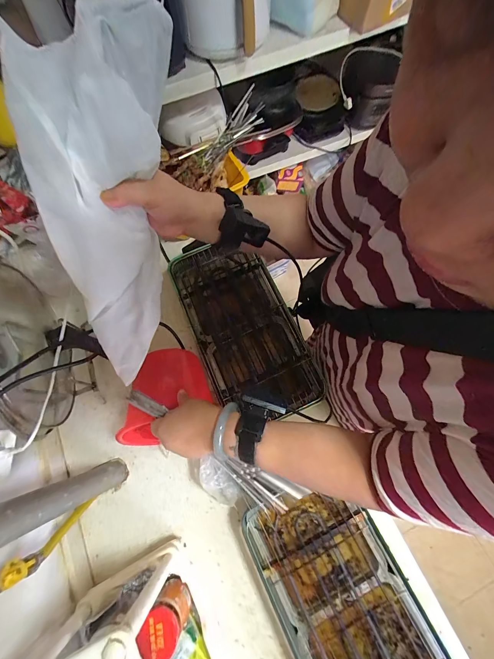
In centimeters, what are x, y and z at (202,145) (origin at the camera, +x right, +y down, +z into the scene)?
(-10.8, -44.3, 63.9)

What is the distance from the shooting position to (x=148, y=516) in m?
0.559

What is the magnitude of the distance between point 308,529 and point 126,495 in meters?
0.385

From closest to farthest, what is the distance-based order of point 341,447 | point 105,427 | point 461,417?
point 461,417, point 341,447, point 105,427

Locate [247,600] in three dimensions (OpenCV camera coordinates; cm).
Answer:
(0.0, 51.4, 50.2)

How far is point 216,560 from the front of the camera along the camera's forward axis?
0.524 m

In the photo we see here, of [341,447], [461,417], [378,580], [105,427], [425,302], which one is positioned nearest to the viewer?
[461,417]

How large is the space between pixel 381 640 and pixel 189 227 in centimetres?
76.6

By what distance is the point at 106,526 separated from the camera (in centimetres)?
55.7

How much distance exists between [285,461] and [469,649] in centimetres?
157.8

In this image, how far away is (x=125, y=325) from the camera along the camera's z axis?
0.367 m

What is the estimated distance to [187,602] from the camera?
47.3 centimetres

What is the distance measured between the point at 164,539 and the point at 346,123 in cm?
169.7

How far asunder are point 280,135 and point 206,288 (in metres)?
0.920

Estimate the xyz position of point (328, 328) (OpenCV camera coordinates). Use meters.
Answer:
(0.159, -0.002, 0.514)

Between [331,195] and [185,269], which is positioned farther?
[185,269]

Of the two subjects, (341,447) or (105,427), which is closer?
(341,447)

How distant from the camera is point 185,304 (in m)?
0.628

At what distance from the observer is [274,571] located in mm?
463

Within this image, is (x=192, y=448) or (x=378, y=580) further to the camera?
(x=378, y=580)

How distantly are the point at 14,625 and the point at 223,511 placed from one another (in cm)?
34.2

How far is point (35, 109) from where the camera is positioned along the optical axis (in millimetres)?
225

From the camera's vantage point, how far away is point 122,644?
0.296 metres
